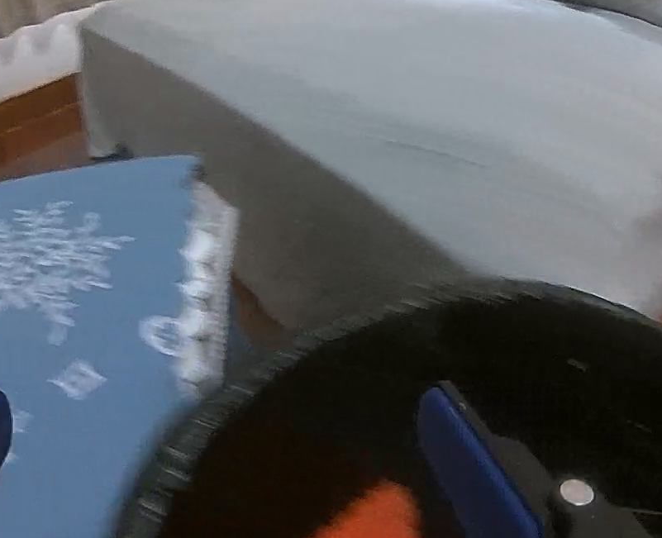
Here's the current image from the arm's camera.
Figure out whether point x=83, y=377 or point x=513, y=222 is nearer the camera.
A: point x=513, y=222
B: point x=83, y=377
Answer: B
Depth of point x=609, y=78 from the viewer?
A: 153.3 cm
B: 69.9 cm
C: 336.5 cm
D: 31.8 cm
Answer: B
Can you tell how far point x=33, y=375 is from the camera?
A: 27.4 cm
B: 15.7 cm
C: 5.2 cm
D: 9.0 cm
Answer: A
What is the distance between the camera and point x=160, y=355?
A: 75.3 cm
B: 47.2 cm
C: 29.5 cm
Answer: C
I'm trying to figure out how much farther back point x=564, y=181 is than point x=320, y=417. Any idea?
A: 20.2 cm
B: 5.7 cm
C: 10.7 cm
Answer: A
How far is point x=160, y=355 away from point x=33, y=375?
A: 8.4 cm
B: 14.5 cm
Answer: A
